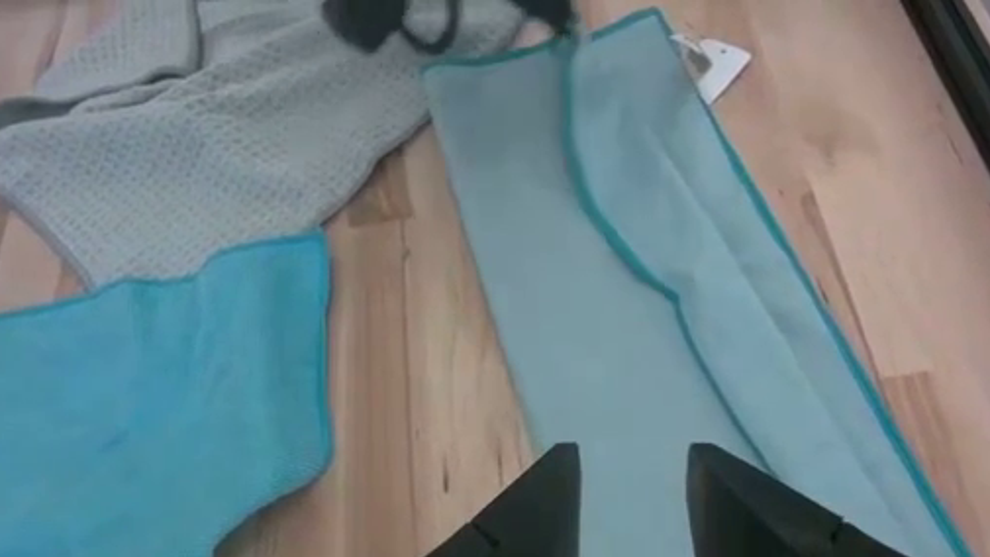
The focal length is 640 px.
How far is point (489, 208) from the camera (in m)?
0.363
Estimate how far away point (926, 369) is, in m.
0.302
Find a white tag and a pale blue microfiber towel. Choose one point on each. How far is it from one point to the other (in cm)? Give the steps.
White tag: at (720, 59), depth: about 39.0 cm
Pale blue microfiber towel: at (673, 340), depth: about 32.0 cm
Difference across the image: about 18.0 cm
Depth difference = 39.0 - 32.0 = 7.0 cm
Total distance = sqrt(difference across the image^2 + depth difference^2) = sqrt(18.0^2 + 7.0^2) = 19.3 cm
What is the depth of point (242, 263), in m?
0.349
